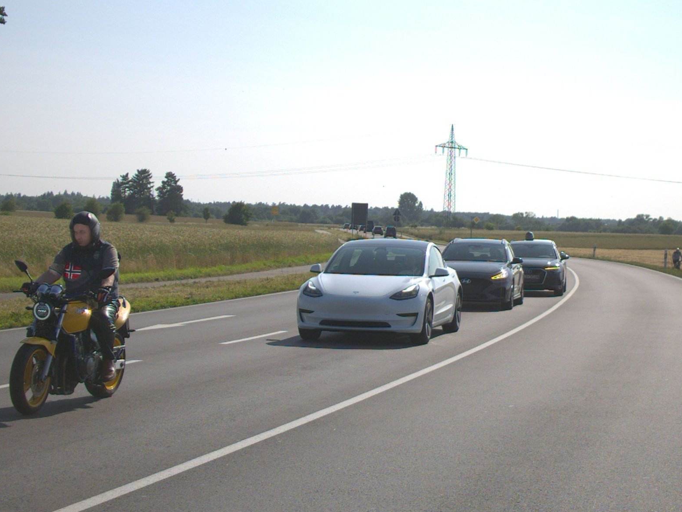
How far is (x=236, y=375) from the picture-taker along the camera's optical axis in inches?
612

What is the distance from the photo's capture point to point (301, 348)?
19362mm

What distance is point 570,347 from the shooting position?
20698mm

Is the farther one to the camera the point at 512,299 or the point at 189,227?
the point at 189,227

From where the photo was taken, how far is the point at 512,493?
29.7ft

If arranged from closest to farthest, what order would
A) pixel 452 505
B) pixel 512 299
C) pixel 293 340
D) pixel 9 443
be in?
pixel 452 505 < pixel 9 443 < pixel 293 340 < pixel 512 299

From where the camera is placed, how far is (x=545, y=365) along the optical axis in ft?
58.2

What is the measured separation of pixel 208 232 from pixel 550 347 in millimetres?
41842

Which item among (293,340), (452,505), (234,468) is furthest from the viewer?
(293,340)

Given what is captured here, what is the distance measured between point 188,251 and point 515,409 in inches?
1737

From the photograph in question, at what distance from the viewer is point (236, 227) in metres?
67.0

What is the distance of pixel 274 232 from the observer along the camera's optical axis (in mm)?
71714

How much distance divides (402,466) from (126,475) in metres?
1.84

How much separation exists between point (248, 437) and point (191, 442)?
50 centimetres

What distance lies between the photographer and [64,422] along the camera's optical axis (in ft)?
38.4

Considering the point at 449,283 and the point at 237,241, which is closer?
the point at 449,283

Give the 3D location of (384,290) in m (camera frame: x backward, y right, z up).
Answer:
(-20.63, 0.59, -0.47)

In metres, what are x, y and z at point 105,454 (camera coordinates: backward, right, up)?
(-10.03, -1.58, -1.32)

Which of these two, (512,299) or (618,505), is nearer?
(618,505)

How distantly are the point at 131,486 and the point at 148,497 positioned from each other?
470 mm

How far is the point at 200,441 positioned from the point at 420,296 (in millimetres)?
10274

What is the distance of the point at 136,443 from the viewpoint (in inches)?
416

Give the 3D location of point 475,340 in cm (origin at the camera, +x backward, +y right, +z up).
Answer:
(-2143, 193, -121)
